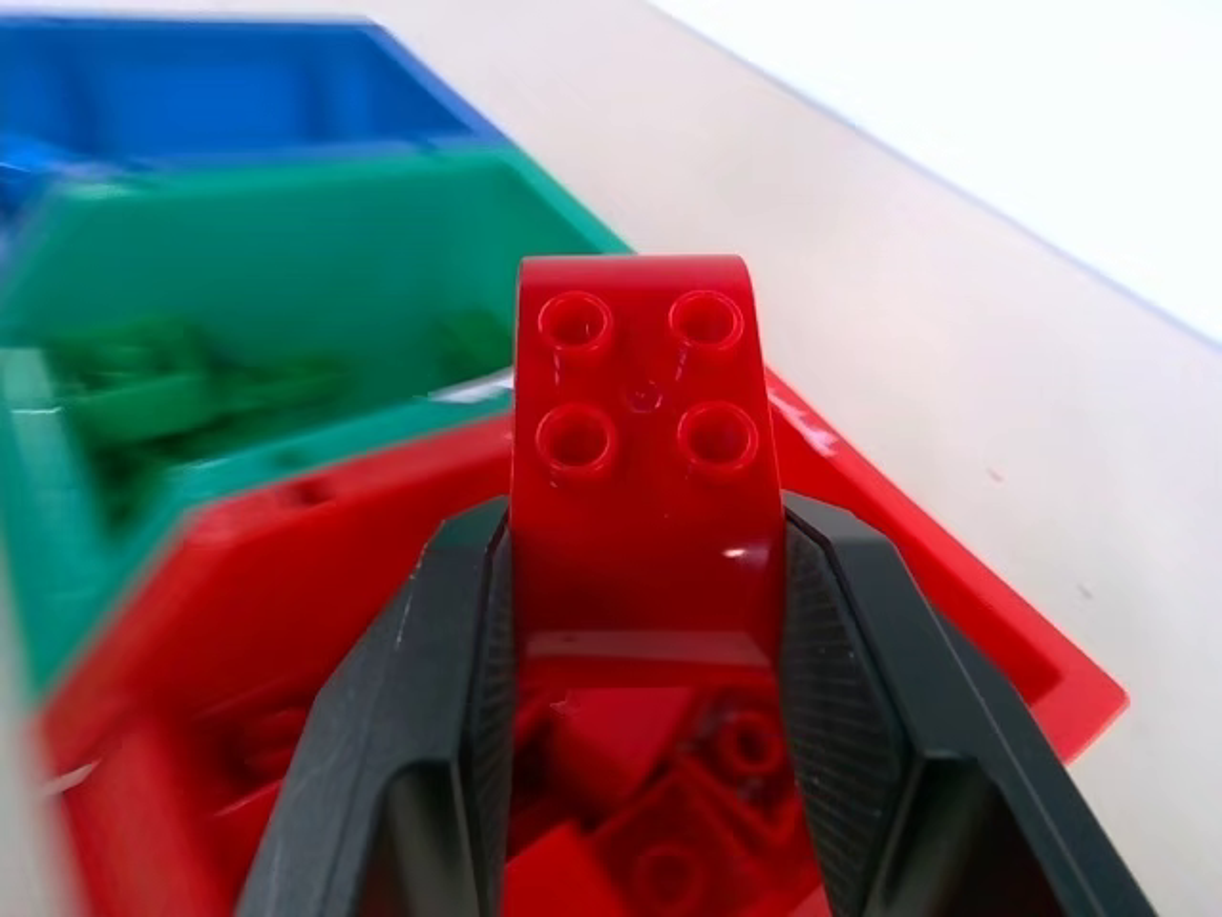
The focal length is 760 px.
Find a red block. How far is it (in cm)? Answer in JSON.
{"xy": [646, 524], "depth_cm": 8.3}
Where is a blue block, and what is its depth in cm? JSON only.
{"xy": [100, 94], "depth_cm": 28.1}
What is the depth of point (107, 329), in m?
0.21
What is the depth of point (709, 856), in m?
0.14
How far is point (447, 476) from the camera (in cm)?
15.3
